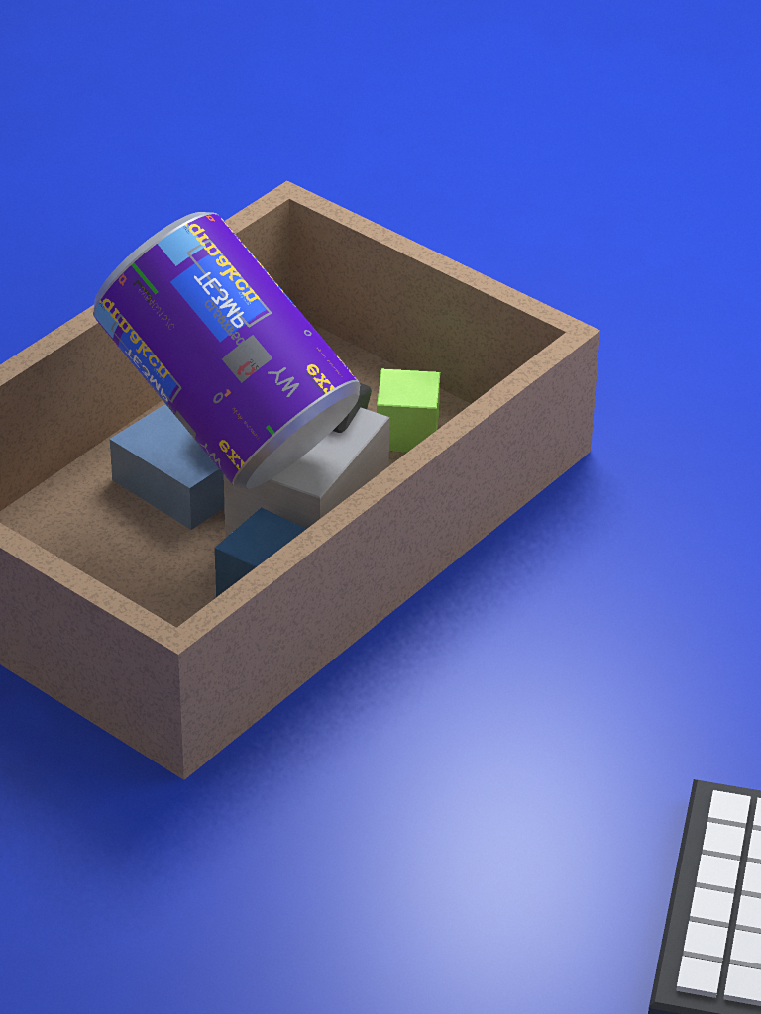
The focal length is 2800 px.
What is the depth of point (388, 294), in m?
1.421
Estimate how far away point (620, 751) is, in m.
1.238
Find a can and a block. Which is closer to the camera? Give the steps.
Can: at (225, 349), depth ≈ 124.0 cm
Block: at (409, 406), depth ≈ 137.3 cm
Comparison: 124.0 < 137.3
Answer: can
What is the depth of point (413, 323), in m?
1.420
